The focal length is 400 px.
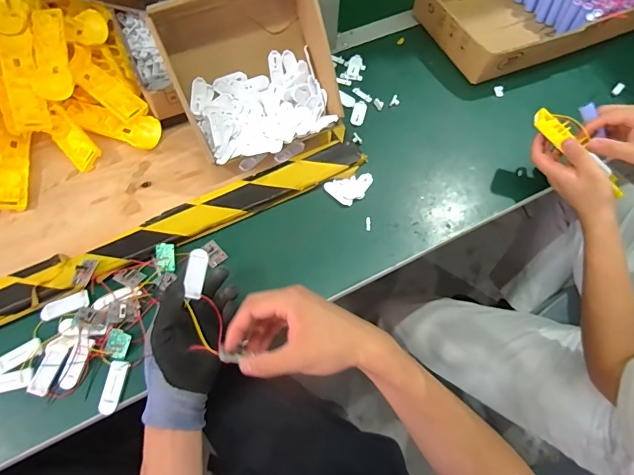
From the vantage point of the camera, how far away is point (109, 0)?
607 millimetres

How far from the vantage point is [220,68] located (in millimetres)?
574

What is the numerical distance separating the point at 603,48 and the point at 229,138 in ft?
2.355

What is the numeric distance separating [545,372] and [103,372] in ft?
2.074

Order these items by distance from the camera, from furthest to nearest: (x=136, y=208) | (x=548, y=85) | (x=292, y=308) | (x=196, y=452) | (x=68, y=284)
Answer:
(x=548, y=85)
(x=136, y=208)
(x=68, y=284)
(x=196, y=452)
(x=292, y=308)

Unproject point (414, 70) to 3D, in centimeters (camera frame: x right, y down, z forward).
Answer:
(17.3, -29.6, 71.2)

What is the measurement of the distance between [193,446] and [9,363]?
25.0 cm

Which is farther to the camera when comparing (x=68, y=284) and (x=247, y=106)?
(x=247, y=106)

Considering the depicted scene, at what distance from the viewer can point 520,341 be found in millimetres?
669

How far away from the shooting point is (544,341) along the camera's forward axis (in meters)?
0.661

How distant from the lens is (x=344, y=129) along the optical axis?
62.2cm

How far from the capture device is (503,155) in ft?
2.093

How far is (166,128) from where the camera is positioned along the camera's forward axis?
0.605 meters

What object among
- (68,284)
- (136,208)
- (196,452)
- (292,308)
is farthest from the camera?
(136,208)

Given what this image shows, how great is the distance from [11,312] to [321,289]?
0.381 meters

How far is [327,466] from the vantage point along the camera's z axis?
1.779ft

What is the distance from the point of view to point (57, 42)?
594 mm

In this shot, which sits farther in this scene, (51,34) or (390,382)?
(51,34)

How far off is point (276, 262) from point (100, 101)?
0.362 m

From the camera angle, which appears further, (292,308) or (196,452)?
(196,452)

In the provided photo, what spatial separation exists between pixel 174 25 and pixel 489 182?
0.498 metres

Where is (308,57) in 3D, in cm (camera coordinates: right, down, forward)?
(-1.2, -26.2, 58.5)

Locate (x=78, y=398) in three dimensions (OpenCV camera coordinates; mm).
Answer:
(-275, 185, 464)
